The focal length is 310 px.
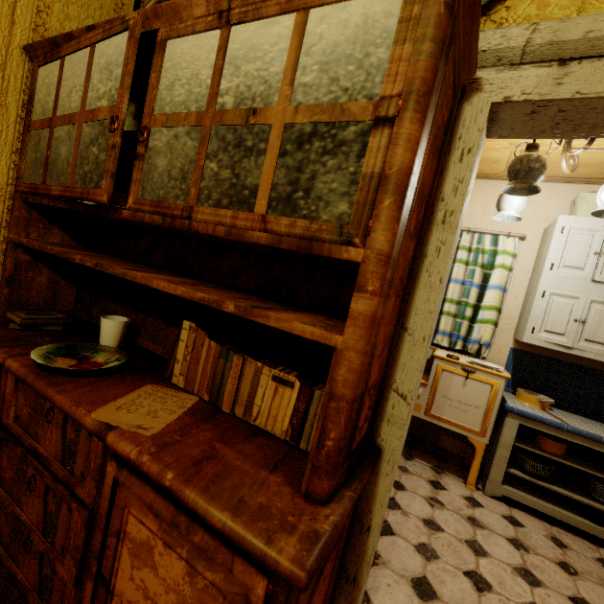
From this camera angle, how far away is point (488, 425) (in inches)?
104

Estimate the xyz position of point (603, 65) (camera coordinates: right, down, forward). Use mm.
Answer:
(816, -639, 832)

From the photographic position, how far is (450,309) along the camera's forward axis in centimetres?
331

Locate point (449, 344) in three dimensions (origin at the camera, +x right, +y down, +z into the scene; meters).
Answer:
(1.58, 0.46, 3.29)

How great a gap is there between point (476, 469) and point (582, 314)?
5.11 ft

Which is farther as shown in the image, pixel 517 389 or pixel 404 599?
pixel 517 389

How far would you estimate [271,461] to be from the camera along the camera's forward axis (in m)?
0.83

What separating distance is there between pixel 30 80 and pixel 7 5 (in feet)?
0.88

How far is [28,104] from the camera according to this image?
4.63 feet

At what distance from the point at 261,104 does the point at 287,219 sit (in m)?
0.34

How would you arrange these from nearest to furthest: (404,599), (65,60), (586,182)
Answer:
(65,60), (404,599), (586,182)

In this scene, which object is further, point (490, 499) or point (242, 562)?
point (490, 499)

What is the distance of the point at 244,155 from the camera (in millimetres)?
844

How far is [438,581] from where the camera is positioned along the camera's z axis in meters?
1.69

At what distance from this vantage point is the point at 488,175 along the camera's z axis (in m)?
3.18

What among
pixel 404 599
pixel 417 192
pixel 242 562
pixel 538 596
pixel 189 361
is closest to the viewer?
pixel 242 562

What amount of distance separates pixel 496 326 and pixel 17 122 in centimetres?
387

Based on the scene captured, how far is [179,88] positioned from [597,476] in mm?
3907

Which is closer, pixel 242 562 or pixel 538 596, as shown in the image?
pixel 242 562

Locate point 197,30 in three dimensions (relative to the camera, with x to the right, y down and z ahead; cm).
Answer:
(-32, -82, 93)

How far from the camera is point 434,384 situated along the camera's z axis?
282 centimetres

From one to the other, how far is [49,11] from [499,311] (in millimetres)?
3890

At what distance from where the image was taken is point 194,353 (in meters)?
1.14
